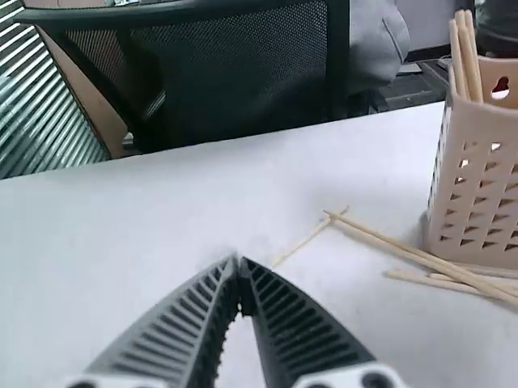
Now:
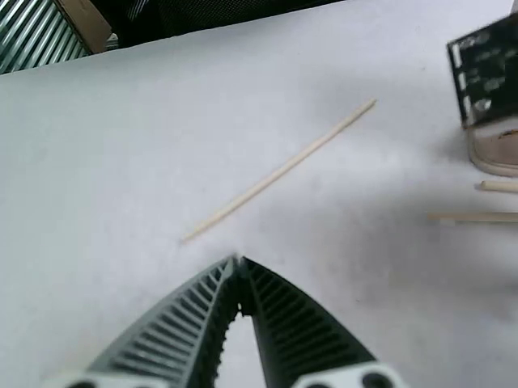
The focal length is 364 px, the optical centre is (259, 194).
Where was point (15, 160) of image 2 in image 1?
[50, 250]
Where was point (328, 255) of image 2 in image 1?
hidden
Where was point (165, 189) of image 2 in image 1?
[179, 277]
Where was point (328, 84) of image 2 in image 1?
[312, 191]
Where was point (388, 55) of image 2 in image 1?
[359, 169]
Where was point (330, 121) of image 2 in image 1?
[314, 221]
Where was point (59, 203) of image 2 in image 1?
[88, 288]
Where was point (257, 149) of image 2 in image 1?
[256, 244]
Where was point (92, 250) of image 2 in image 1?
[117, 330]
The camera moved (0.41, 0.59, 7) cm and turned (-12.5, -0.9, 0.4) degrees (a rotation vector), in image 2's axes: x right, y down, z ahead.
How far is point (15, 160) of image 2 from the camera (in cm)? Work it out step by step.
Same point in image 1: (50, 250)
Lens distortion: small
Corrected for the turn = (50, 250) rotated by (12.5, 0.9, -0.4) degrees = (60, 171)
Disparity in x = 60 - 15 = 45 px
Pixels from centre = 60 - 259 = -199 px
Depth = (focal length * move right - pixels from centre * move ahead) / disparity = (364 * 0.41 - (-199) * 7) / 45 = (149.24 - (-1393)) / 45 = 1542.24 / 45 = 34.3 cm
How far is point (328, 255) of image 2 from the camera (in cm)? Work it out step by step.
Same point in image 1: hidden, so can't triangulate
Depth by eye ≈ 22.8 cm
